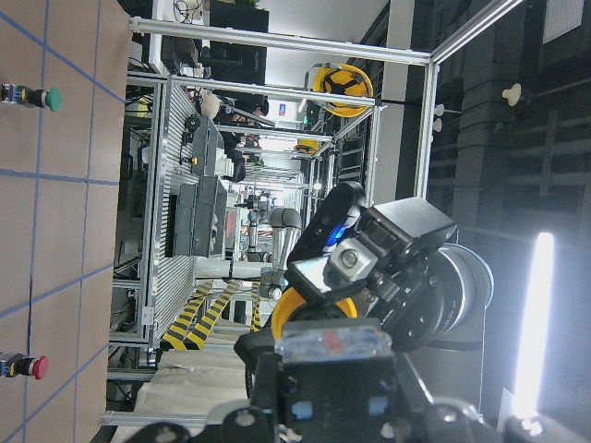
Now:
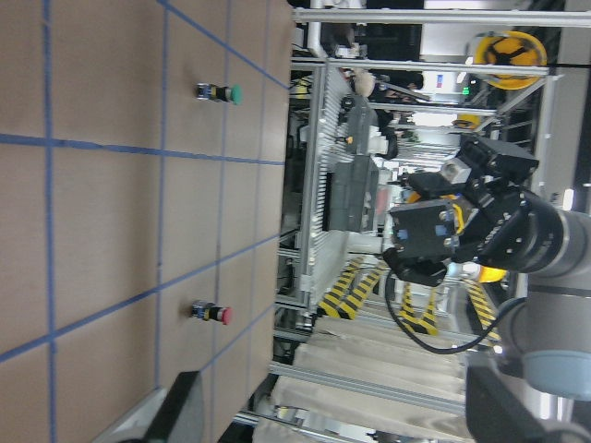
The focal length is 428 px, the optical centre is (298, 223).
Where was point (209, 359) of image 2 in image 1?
[17, 425]
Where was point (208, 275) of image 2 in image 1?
[16, 319]
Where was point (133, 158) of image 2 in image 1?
out of view
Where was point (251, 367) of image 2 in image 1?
[80, 423]
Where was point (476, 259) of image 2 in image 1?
moved
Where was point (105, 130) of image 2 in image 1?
out of view
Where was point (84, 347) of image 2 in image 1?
out of view
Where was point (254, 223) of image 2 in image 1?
[81, 252]
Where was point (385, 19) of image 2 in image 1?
[229, 39]
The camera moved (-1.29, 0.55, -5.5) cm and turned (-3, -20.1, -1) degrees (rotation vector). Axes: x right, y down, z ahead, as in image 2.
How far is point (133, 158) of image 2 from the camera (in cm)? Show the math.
Same point in image 1: out of view, so can't triangulate
Depth by eye ≈ 65.8 cm
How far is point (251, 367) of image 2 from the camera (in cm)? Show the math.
Same point in image 1: (80, 423)
Lens distortion: small
Without the rotation = (80, 423) rotated by (3, 20.1, 1) degrees = (246, 375)
Parallax in y = 375 - 367 = 8 px, too small to triangulate
Depth by eye ≈ 134.6 cm
